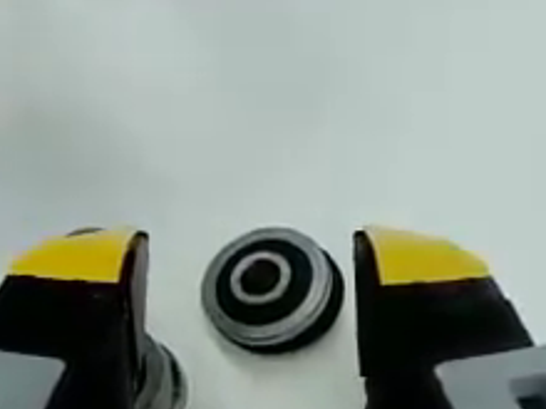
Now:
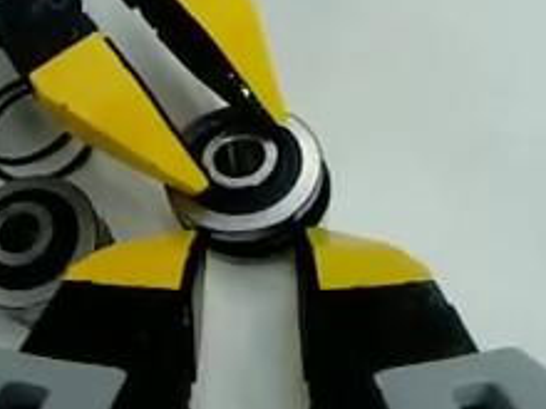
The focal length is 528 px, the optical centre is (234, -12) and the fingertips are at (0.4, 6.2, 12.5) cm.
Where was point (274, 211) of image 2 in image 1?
[294, 313]
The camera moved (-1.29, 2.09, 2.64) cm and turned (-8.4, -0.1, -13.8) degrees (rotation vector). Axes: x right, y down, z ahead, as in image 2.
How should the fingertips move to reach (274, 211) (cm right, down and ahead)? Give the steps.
Same point in image 1: (294, 313)
Lens distortion: too large to triangulate
Depth by eye ≈ 11.6 cm
Right of the camera ≈ 0.9 cm
Down from the camera ≈ 5.3 cm
Offset = (right, down, depth) - fingertips = (0.9, 5.3, 11.6) - (0.4, 6.2, 12.5) = (0.5, -0.9, -0.9) cm
Would closing now pinch that exact spot? yes
